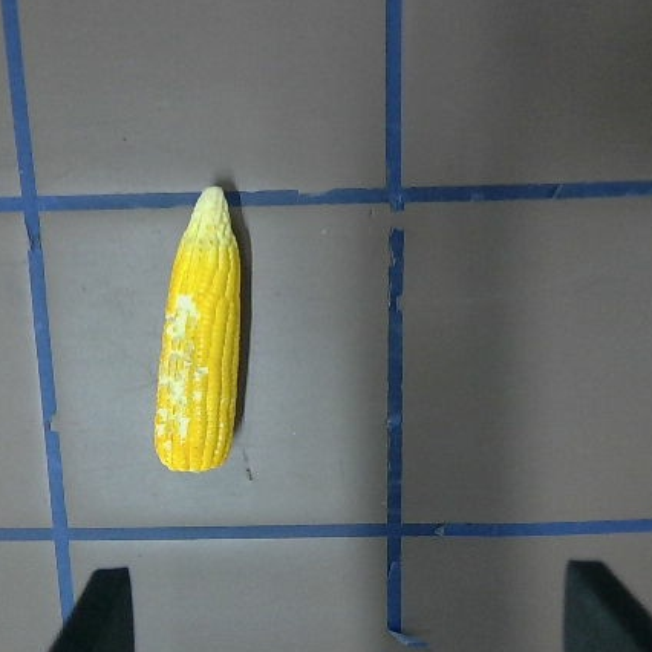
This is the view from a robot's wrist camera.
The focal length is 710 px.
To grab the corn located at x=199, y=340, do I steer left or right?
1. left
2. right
1. left
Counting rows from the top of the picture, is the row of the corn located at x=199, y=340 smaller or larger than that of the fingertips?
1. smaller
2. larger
1. smaller
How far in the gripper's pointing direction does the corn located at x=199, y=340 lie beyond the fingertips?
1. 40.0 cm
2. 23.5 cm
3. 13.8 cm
2. 23.5 cm
